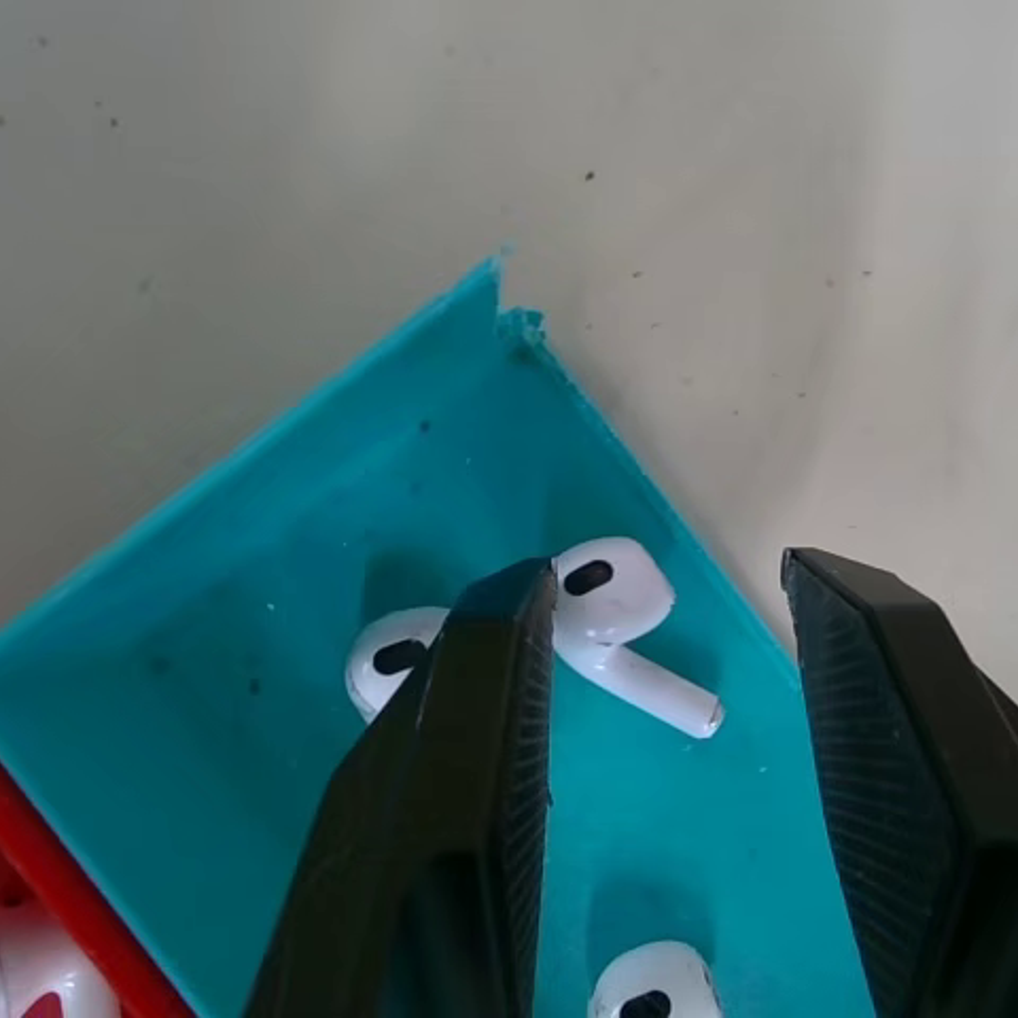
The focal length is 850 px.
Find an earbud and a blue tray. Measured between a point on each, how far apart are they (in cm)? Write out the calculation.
Earbud: at (658, 980), depth ≈ 11.1 cm
Blue tray: at (162, 700), depth ≈ 11.0 cm
Gap across the image ≈ 7.5 cm
Depth gap = 11.1 - 11.0 = 0.1 cm
Distance = √(gap across the image² + depth gap²) = √(7.5² + 0.1²) = 7.5 cm
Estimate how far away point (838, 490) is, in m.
0.128
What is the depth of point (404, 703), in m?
0.070
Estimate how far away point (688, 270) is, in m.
0.127
